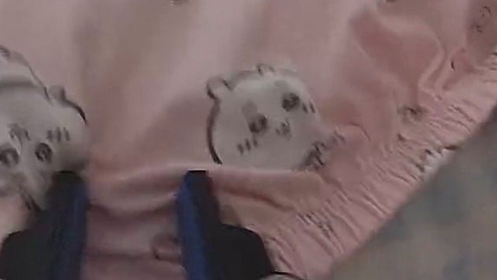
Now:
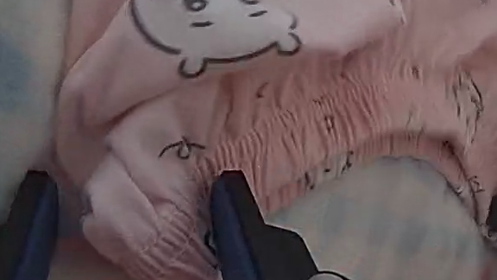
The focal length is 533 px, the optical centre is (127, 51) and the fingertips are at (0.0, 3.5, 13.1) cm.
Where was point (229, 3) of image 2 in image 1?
[38, 106]
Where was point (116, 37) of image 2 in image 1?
out of view
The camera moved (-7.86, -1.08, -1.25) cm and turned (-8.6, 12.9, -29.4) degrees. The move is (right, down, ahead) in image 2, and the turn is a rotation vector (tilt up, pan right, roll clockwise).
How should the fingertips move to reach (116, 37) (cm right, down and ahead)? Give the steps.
In image 1: out of view, so can't triangulate
Depth by eye ≈ 11.2 cm
Right of the camera = (x − centre x) × depth ÷ focal length = (116 − 127) × 11.2 ÷ 533 = -0.2 cm
Down from the camera = (y − centre y) × depth ÷ focal length = (37 − 51) × 11.2 ÷ 533 = -0.3 cm
From the fingertips = (right, down, depth) − fingertips = (-0.2, -0.3, 11.2) − (0.0, 3.5, 13.1) = (-0.2, -3.8, -1.9) cm
Is that point where the fingertips would close? no
